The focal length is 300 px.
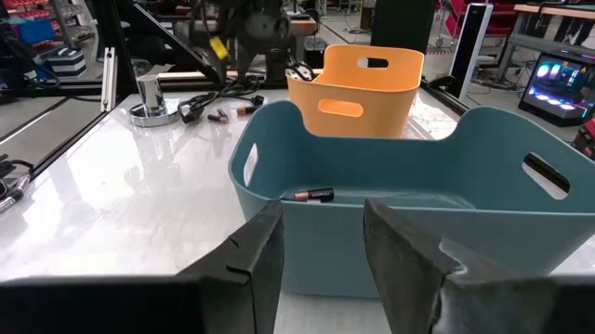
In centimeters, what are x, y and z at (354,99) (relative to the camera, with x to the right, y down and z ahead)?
(7.0, -8.3, 37.2)

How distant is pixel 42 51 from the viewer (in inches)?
123.31

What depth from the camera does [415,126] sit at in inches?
21.42

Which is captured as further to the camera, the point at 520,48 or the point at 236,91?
the point at 520,48

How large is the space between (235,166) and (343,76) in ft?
1.317

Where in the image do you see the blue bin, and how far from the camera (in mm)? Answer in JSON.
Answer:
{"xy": [451, 230], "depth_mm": 185}

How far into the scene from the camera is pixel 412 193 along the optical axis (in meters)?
0.370

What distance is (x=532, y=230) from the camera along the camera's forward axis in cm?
18.3

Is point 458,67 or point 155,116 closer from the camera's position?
point 155,116

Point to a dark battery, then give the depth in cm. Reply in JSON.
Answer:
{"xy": [309, 195], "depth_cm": 36.5}

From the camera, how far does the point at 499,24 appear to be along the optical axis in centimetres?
323.9

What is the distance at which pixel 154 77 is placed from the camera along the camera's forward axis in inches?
21.74

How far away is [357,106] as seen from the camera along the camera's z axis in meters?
0.393

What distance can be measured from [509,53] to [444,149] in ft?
11.793

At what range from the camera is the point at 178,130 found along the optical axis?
537 millimetres

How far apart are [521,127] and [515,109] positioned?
296.9cm

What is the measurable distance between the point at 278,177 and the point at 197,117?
0.301 meters

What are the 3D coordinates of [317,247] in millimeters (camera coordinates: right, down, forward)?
(13, 55, 206)

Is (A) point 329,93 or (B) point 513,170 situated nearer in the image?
(B) point 513,170
